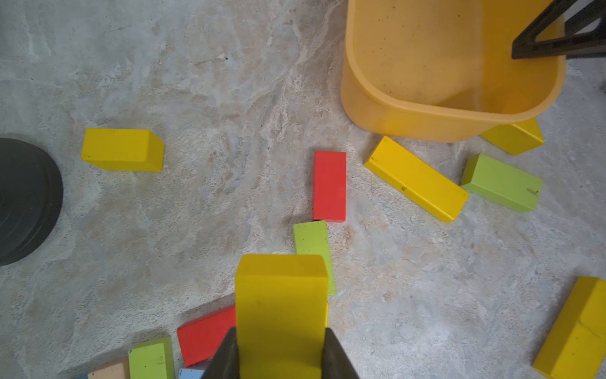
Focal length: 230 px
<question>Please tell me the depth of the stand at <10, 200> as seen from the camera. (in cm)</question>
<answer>18.0 centimetres</answer>
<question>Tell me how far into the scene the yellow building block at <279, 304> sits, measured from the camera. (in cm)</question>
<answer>7.4 centimetres</answer>
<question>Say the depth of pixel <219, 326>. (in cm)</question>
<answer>17.9 centimetres</answer>
